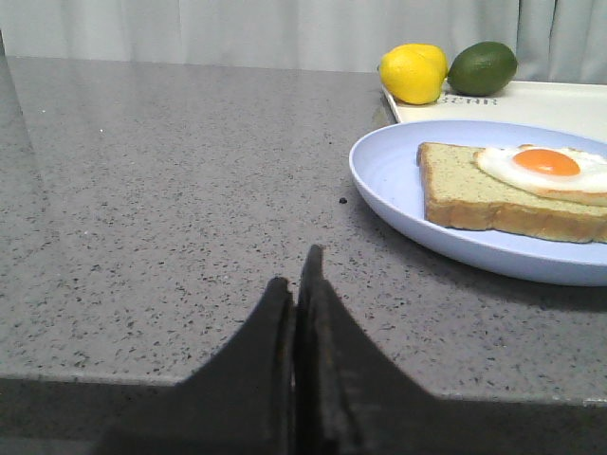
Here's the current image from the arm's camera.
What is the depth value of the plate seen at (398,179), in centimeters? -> 36
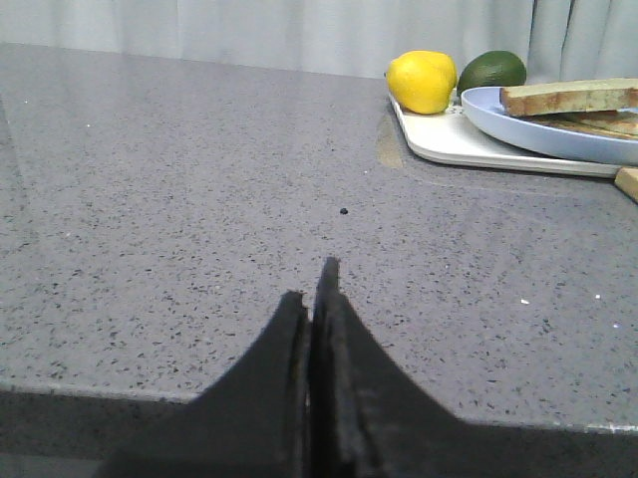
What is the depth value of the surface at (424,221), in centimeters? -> 33
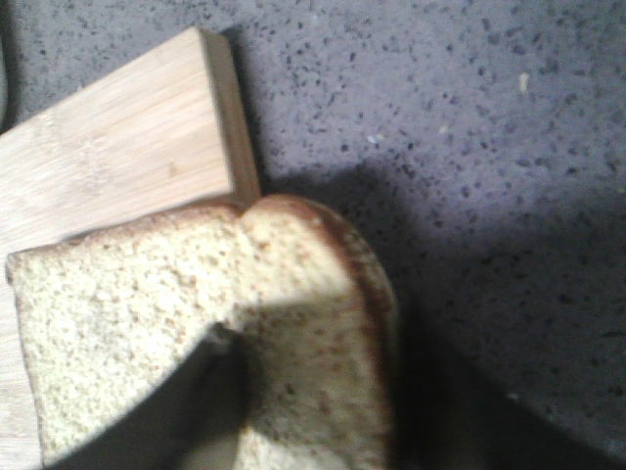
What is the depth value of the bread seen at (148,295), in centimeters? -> 14
